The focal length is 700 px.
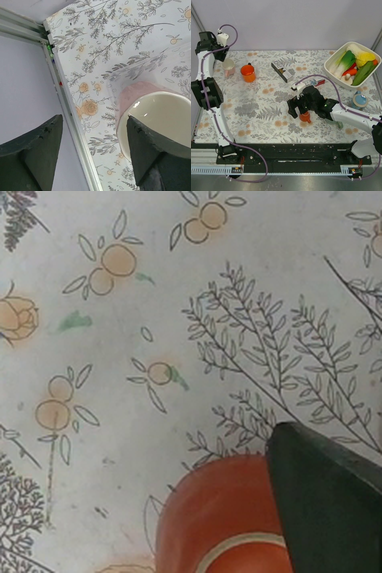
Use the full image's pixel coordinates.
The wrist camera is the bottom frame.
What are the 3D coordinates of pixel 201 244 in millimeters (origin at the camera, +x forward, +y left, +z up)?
(248, -3, 49)

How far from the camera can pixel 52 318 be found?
0.25 m

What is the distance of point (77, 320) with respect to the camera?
9.86 inches

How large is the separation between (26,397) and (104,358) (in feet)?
0.11

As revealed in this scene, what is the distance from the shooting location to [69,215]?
24.9 cm

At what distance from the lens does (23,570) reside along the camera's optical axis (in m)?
0.25

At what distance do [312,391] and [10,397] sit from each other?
10.8 cm

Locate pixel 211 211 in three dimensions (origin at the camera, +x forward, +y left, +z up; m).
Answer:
(0.248, -0.006, 0.061)

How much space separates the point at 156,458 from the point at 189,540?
50 millimetres

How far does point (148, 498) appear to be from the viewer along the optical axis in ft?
0.83

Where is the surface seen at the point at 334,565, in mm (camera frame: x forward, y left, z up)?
(120, -23, -30)

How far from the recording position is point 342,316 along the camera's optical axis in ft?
0.81

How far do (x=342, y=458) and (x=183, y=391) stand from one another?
0.13m

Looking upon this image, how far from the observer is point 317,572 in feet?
0.42

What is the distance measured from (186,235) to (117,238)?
0.081 ft

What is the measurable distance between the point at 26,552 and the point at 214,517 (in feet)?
0.28

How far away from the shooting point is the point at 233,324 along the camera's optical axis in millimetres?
249

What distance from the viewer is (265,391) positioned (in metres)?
0.25
